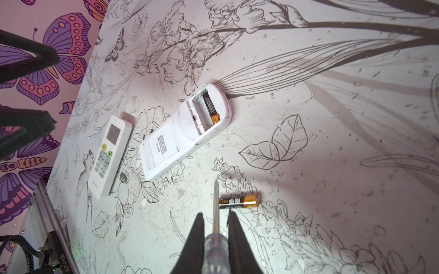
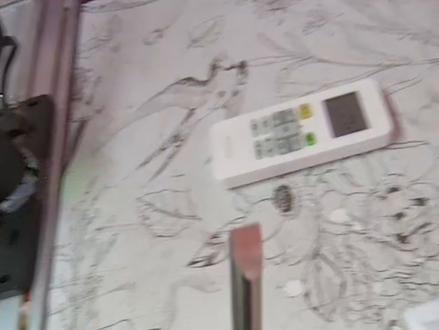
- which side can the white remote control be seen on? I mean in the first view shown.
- Left.
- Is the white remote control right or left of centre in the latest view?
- Right.
